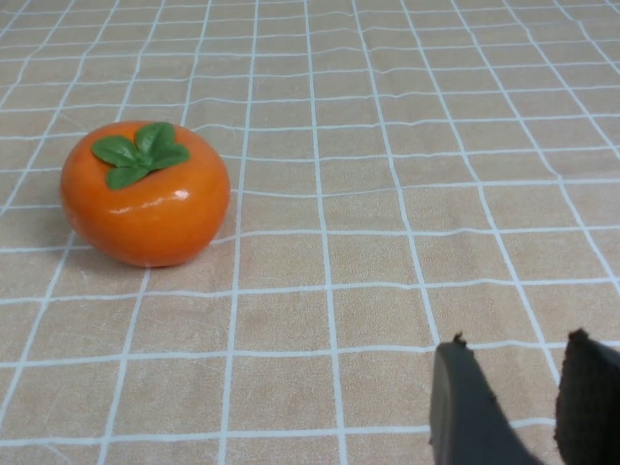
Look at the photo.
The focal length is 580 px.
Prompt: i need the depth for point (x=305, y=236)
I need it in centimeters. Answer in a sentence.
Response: Point (x=305, y=236) appears at a camera distance of 32.9 centimeters.

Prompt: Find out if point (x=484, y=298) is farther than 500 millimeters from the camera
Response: no

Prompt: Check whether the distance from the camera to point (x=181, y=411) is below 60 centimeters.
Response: yes

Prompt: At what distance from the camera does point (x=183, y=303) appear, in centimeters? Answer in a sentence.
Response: The camera is separated from point (x=183, y=303) by 29.2 centimeters.

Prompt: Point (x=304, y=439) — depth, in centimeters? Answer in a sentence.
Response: Measured from the camera, point (x=304, y=439) is 23.7 centimeters away.

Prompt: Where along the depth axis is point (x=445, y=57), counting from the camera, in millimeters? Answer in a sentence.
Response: The estimated depth of point (x=445, y=57) from the camera is 493 millimeters.

